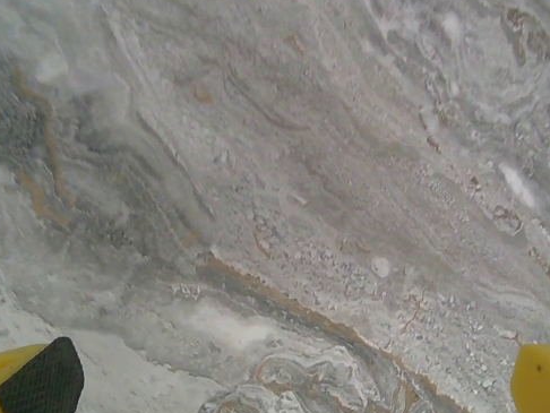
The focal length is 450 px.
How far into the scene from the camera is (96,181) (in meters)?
0.19

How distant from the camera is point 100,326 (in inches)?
6.87

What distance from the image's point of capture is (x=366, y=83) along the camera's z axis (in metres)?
0.25

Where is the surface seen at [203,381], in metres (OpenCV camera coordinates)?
(-0.029, 0.072, 0.182)

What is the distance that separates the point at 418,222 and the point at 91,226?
0.529 feet

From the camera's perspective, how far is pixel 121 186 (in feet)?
0.63

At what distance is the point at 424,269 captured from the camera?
0.756 feet

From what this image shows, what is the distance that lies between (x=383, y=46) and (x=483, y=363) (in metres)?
0.18

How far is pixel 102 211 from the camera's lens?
0.609 feet

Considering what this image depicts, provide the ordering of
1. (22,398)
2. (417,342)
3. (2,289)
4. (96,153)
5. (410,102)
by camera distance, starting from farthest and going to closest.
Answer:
(410,102) > (417,342) > (96,153) > (2,289) > (22,398)

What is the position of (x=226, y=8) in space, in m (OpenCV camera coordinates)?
(-0.025, -0.103, 0.231)

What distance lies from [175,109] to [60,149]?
0.174 feet

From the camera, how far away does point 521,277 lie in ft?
0.82

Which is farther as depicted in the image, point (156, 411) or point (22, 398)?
point (156, 411)

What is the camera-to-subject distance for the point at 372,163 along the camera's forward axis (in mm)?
237

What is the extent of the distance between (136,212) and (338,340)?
10.8 cm

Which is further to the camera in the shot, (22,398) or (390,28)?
(390,28)

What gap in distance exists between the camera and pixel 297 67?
9.29 inches

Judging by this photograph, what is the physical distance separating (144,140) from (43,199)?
48mm

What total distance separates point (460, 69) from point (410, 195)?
0.10m

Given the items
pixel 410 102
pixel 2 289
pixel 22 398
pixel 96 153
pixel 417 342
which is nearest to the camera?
pixel 22 398

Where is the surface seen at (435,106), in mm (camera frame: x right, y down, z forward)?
(96, -59, 261)

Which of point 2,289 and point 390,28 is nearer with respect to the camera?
point 2,289
